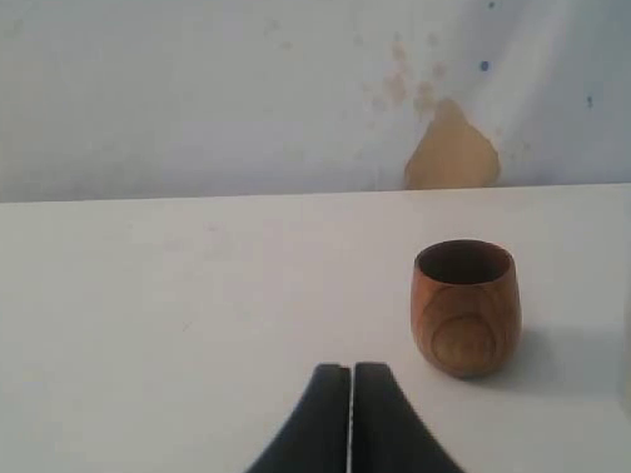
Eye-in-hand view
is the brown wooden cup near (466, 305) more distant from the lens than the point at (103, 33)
No.
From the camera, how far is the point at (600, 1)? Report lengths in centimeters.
64.5 cm.
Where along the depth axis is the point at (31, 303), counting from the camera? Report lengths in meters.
0.586 m.
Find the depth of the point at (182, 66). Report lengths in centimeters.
75.9 cm.
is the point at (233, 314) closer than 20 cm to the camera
No.
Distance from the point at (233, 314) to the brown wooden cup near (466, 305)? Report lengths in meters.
0.220 m.
